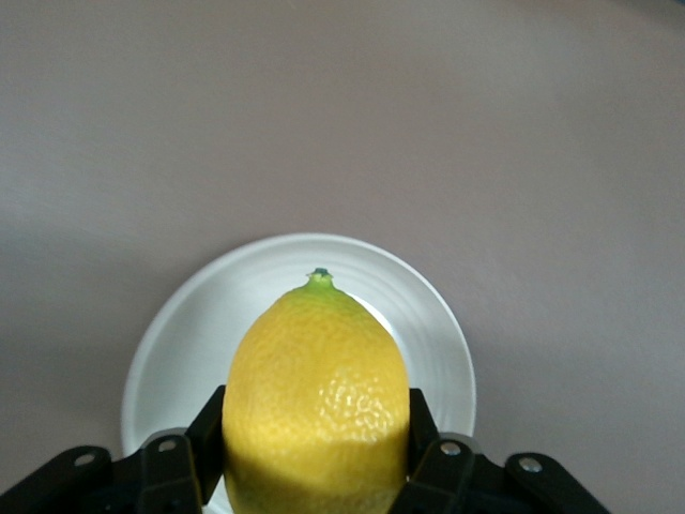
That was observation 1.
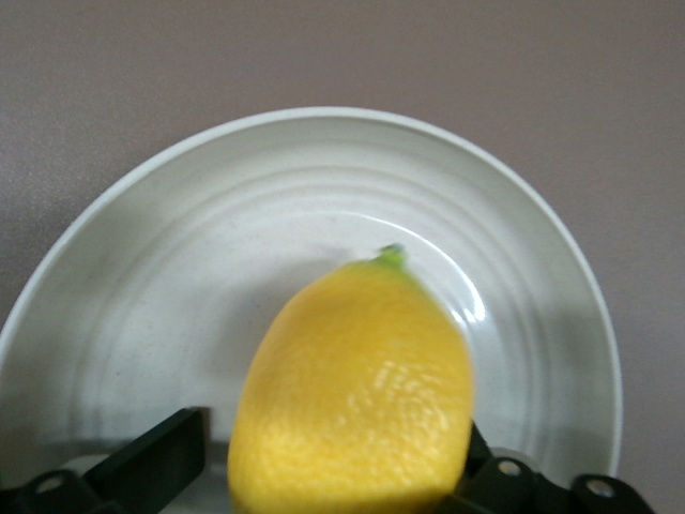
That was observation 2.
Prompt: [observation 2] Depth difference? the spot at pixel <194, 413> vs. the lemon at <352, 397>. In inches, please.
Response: Around 1.5 inches deeper.

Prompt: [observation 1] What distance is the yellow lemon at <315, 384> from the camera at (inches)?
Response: Approximately 4.7 inches.

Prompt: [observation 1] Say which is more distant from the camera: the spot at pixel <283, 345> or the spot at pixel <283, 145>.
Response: That would be the spot at pixel <283, 145>.

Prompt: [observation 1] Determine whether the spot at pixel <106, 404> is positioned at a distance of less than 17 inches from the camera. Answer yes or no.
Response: yes

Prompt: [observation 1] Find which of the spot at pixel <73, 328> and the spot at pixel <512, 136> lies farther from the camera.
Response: It would be the spot at pixel <512, 136>.

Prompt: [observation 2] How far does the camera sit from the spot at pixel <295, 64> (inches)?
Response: It's 5.7 inches away.

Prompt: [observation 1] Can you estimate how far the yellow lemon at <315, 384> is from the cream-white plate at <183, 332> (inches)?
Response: Looks like 5.1 inches.

